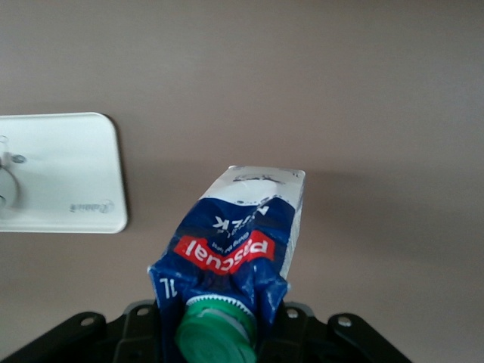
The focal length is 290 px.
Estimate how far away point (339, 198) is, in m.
0.49
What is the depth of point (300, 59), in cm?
44.6
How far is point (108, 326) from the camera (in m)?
0.11
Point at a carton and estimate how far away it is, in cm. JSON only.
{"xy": [234, 249], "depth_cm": 13.0}
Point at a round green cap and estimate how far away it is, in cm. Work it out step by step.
Location: (217, 326)
Endpoints: (176, 331), (254, 331)
Span in the image = 254 - 176 = 78 px
Real span: about 2.9 cm
Depth = focal length * real span / span in the image = 290 * 2.9 / 78 = 10.8 cm
